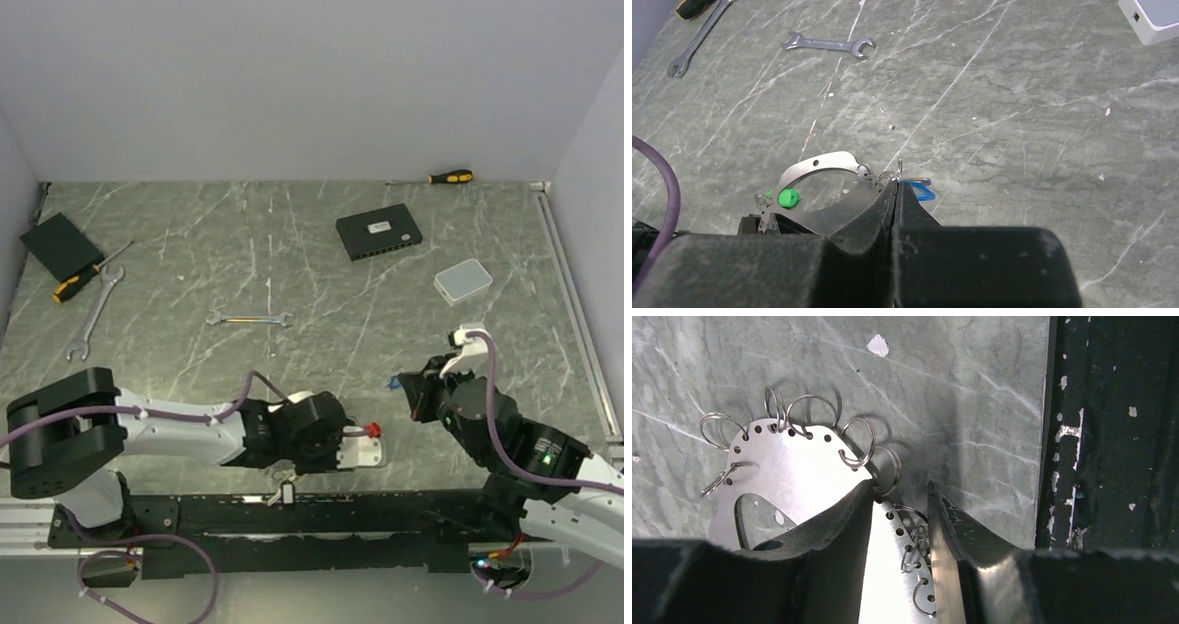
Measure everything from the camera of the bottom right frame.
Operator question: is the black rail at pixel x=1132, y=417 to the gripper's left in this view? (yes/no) No
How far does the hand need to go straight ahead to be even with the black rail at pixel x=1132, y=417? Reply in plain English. 11 mm from the fingertips.
